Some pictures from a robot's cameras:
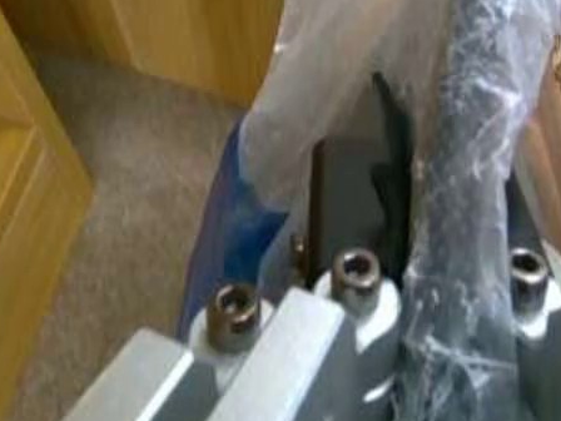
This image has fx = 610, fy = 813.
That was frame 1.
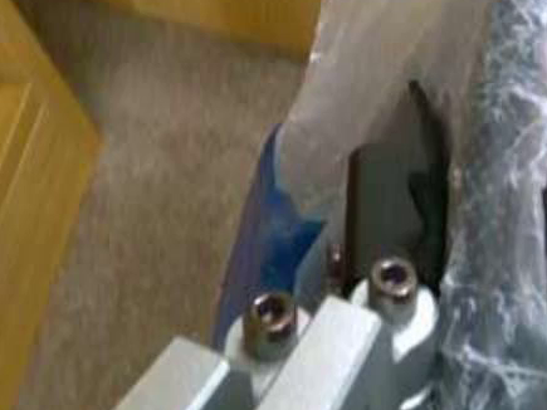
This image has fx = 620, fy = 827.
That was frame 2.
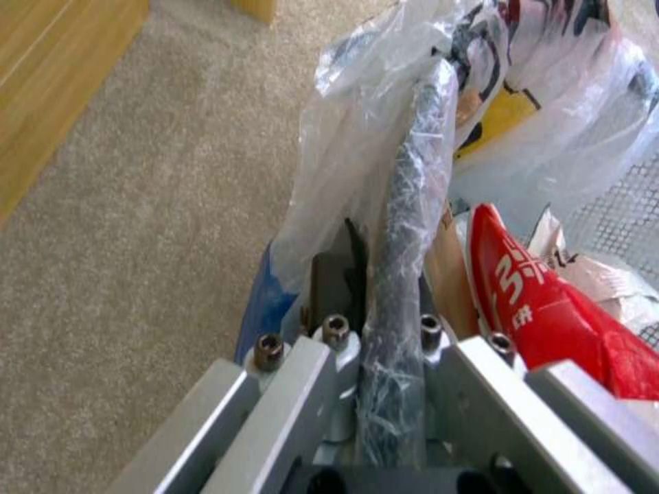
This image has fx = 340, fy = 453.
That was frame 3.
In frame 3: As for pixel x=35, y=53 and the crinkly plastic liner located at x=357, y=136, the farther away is pixel x=35, y=53.
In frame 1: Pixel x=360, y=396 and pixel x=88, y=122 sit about 44.8 cm from each other.
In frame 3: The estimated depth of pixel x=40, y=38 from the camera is 32.8 cm.
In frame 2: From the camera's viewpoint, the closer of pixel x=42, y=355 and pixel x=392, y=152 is pixel x=392, y=152.
